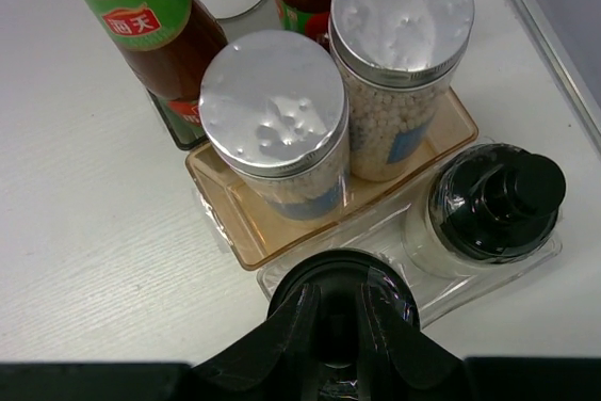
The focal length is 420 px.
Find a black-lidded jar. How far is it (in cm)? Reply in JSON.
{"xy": [486, 211], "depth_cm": 18.1}
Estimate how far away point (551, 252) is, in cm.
29.8
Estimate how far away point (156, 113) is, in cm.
31.8
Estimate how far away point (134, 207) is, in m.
0.309
